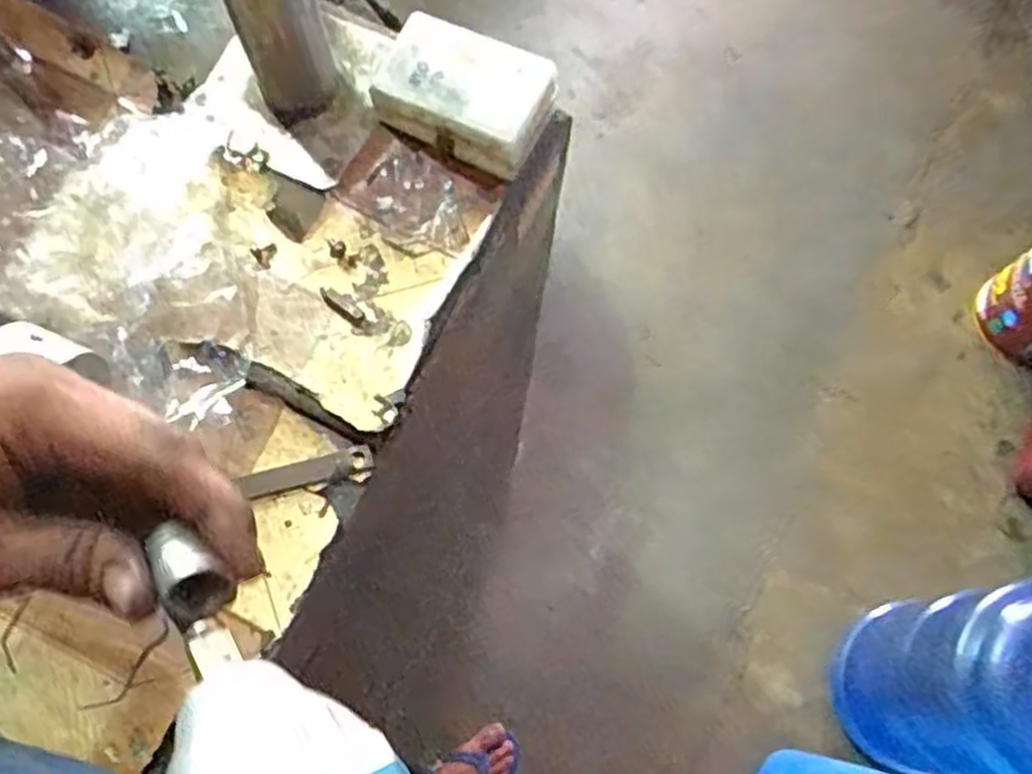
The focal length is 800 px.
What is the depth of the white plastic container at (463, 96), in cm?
48.5
